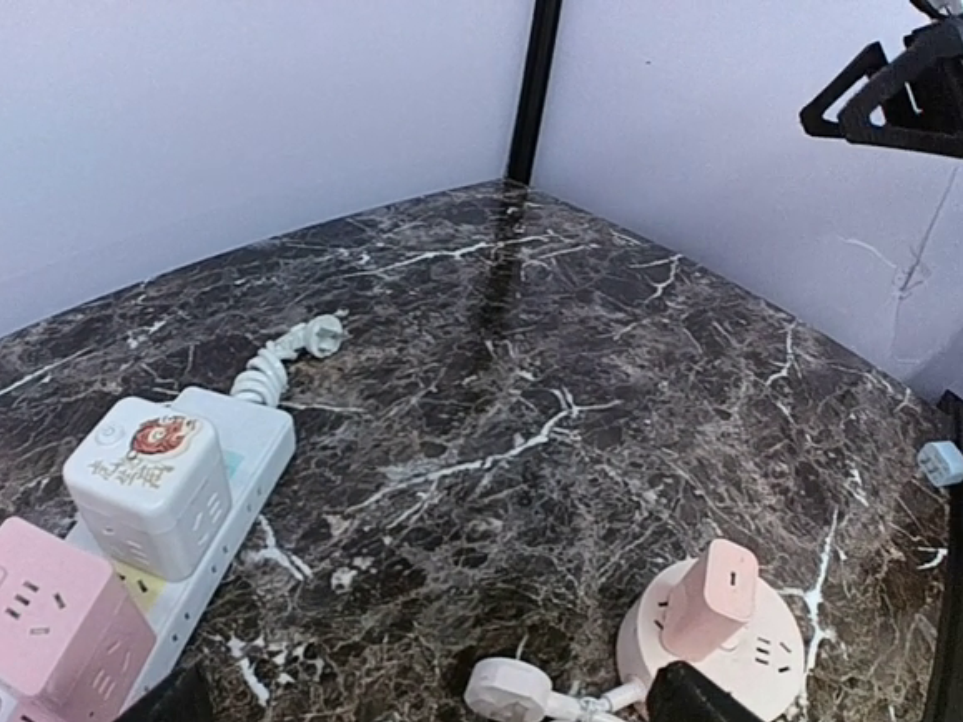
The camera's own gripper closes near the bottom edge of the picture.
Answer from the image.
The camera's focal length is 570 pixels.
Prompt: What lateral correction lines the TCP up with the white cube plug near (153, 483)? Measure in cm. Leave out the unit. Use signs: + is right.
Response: -11.1

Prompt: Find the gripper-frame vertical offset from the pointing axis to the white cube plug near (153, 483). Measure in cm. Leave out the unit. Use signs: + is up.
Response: -2.7

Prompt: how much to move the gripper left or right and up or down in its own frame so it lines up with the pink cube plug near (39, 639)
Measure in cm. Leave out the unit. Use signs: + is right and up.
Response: [-13.2, -4.7]

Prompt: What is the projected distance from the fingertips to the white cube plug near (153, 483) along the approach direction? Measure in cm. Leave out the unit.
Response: 11.4

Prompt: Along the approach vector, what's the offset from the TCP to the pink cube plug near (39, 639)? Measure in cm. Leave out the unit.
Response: 4.1

